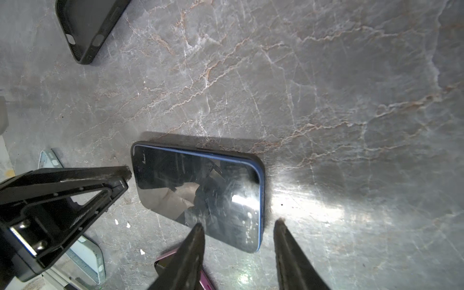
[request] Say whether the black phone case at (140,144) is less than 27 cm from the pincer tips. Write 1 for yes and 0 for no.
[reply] 1
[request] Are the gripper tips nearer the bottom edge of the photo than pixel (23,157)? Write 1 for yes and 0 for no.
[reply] 1
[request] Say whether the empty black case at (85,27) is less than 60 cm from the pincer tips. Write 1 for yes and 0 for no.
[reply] 1
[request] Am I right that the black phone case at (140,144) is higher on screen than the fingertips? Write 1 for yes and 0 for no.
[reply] 1
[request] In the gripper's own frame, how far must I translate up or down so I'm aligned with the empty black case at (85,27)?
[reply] up: 11.0 cm
